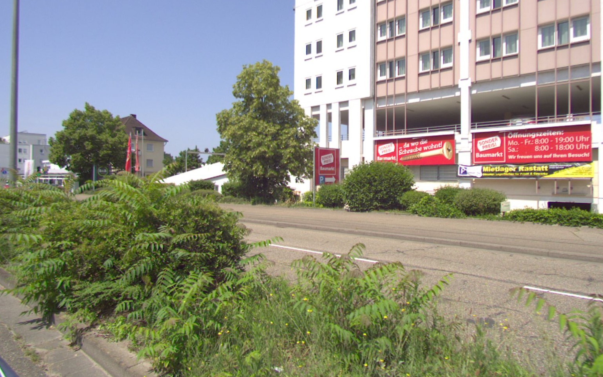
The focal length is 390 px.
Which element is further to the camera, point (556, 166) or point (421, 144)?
point (421, 144)

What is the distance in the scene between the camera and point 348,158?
3110 cm

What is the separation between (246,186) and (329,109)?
10.1 metres

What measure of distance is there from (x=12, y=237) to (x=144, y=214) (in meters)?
12.1

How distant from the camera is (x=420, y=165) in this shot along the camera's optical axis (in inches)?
1061

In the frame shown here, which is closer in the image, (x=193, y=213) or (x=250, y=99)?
(x=193, y=213)

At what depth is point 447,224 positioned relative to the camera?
43.5ft

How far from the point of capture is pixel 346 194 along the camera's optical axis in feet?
61.8

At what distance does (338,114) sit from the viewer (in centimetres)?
3068

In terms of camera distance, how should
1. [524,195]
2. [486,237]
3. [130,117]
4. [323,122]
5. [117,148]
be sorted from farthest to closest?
[130,117], [117,148], [323,122], [524,195], [486,237]

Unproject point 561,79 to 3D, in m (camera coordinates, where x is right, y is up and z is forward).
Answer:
(14.29, 5.81, 21.09)

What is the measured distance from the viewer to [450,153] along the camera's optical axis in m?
24.7

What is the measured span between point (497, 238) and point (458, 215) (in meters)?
4.94

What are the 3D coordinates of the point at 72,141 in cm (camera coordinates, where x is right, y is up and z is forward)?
(-2618, 527, 4519)

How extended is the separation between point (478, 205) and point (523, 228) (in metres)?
3.00

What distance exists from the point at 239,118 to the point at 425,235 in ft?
50.9

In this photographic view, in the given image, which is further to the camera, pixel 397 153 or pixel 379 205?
pixel 397 153

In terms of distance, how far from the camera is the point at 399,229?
40.0 feet

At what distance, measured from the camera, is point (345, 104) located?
3041cm

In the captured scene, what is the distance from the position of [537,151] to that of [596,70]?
4817 millimetres

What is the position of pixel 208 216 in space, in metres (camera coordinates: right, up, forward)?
(-4.26, -1.23, 18.25)

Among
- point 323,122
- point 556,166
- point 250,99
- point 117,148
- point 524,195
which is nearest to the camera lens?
point 556,166

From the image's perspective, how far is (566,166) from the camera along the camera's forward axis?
20.4 m
